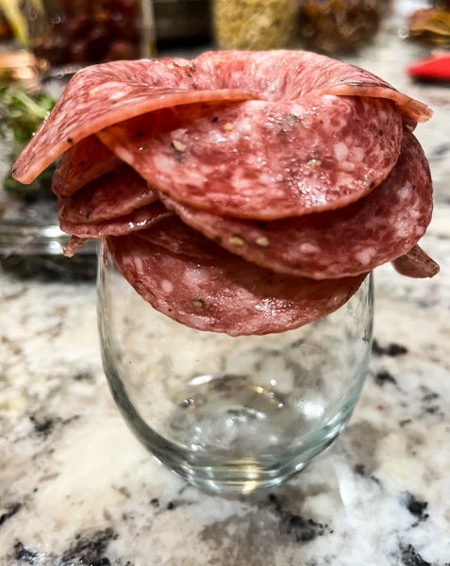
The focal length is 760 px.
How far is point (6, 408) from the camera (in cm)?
32.6
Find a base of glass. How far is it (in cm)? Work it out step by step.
Location: (234, 434)
Edge pixels: (128, 424), (332, 441)
Span in pixels = √((332 − 128)² + (441 − 424)²) = 205 px
Physical span ≈ 7.5 cm
Depth = focal length × physical span / span in pixels = 760 × 7.5 / 205 = 27.8 cm
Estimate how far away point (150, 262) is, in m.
0.233
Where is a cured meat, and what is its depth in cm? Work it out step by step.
Location: (240, 183)
Edge pixels: (21, 157), (428, 206)
Span in pixels = √((428 − 21)² + (206 − 157)²) = 410 px
Physical span ≈ 11.7 cm
Depth = focal length × physical span / span in pixels = 760 × 11.7 / 410 = 21.7 cm
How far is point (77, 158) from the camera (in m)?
0.229
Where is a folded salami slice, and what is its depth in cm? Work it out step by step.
Location: (264, 153)
Edge pixels: (111, 150), (397, 150)
Span in pixels = 397 − 111 = 286 px
Physical span ≈ 7.8 cm
Depth = focal length × physical span / span in pixels = 760 × 7.8 / 286 = 20.7 cm
